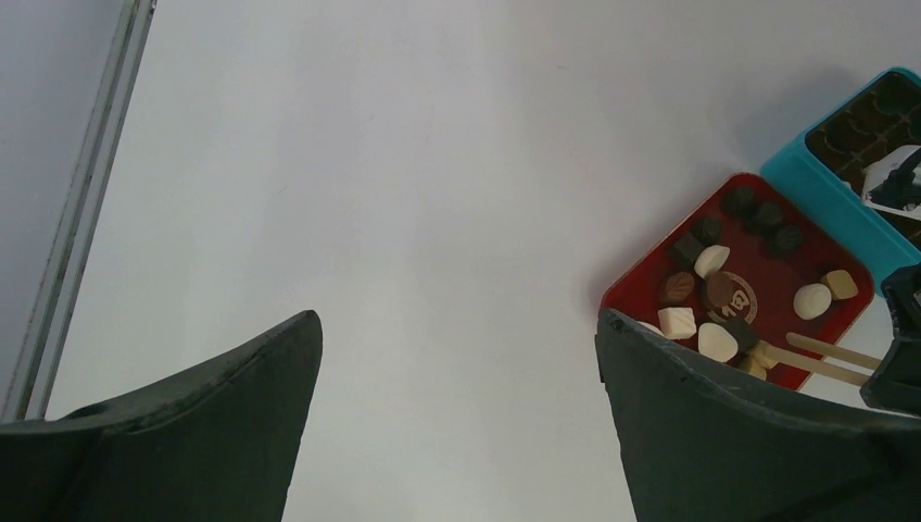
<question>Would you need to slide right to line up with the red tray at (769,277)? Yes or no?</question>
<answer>yes</answer>
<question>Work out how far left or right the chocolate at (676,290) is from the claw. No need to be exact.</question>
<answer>19 centimeters right</answer>
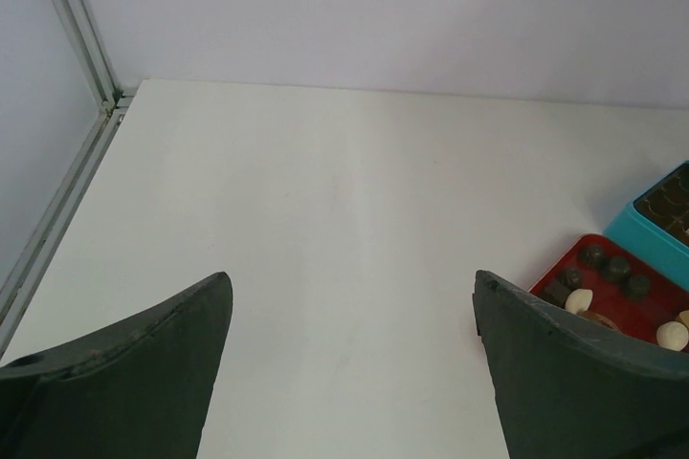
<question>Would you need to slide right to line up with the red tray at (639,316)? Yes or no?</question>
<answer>yes</answer>
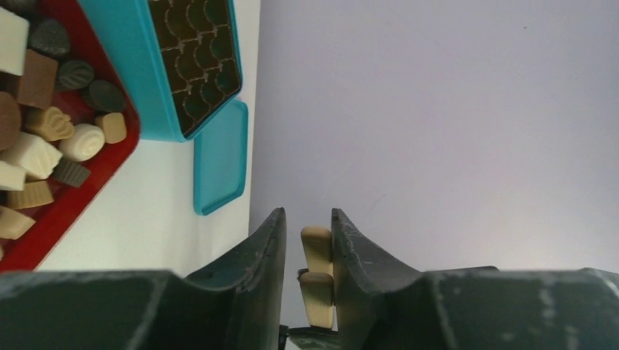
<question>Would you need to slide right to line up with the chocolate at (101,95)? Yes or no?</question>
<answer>no</answer>
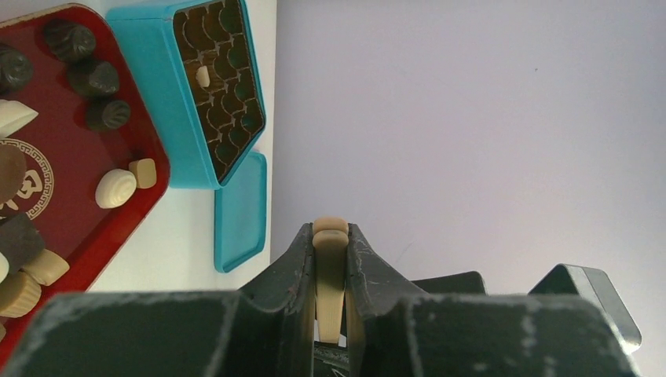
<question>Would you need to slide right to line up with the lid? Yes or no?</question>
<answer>no</answer>
